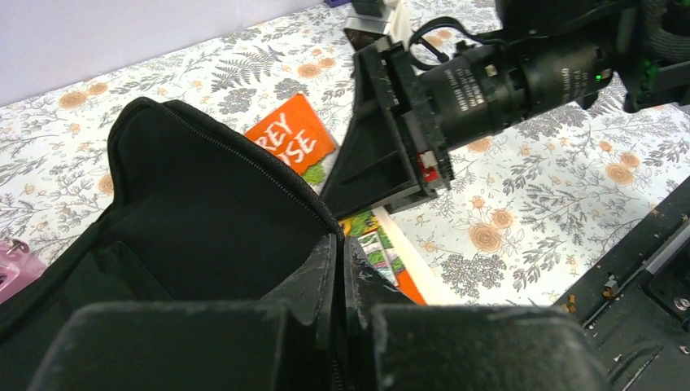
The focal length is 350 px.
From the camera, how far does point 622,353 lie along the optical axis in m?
0.385

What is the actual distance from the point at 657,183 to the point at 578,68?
468mm

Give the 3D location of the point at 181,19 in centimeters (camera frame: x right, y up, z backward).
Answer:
(-29.2, 31.7, -61.1)

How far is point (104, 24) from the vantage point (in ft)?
1.801

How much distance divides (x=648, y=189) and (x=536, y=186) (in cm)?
17.2

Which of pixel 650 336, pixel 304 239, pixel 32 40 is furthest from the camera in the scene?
pixel 32 40

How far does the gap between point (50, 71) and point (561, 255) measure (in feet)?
2.647

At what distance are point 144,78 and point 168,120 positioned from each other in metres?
0.506

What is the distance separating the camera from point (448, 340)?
0.032 m

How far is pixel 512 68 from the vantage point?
208 mm

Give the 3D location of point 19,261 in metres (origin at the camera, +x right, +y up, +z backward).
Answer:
(-0.344, -0.066, -0.364)

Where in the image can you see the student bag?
[203,219]

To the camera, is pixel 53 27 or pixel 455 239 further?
pixel 53 27

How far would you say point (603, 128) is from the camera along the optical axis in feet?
1.911

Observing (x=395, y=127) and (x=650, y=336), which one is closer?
(x=395, y=127)

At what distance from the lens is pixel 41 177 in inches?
18.81

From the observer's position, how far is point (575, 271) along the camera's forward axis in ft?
1.437

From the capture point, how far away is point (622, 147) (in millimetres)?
559
